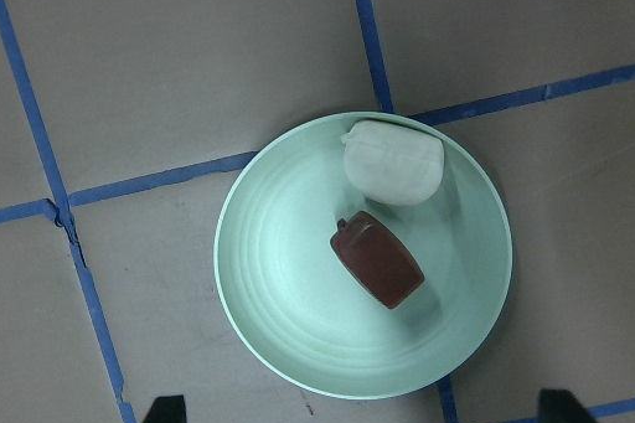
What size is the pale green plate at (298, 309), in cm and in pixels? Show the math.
Real size ≈ 19.8 cm
Edges: (215, 255), (511, 255)
Size in the image = 511 - 215 = 296 px
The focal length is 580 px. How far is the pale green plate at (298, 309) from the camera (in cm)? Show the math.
Depth = focal length * real size / size in the image = 580 * 19.8 / 296 = 38.8 cm
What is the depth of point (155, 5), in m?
0.39
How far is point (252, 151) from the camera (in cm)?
40.2
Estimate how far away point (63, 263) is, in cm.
42.2
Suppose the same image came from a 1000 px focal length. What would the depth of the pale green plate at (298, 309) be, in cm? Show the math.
Depth = focal length * real size / size in the image = 1000 * 19.8 / 296 = 66.9 cm
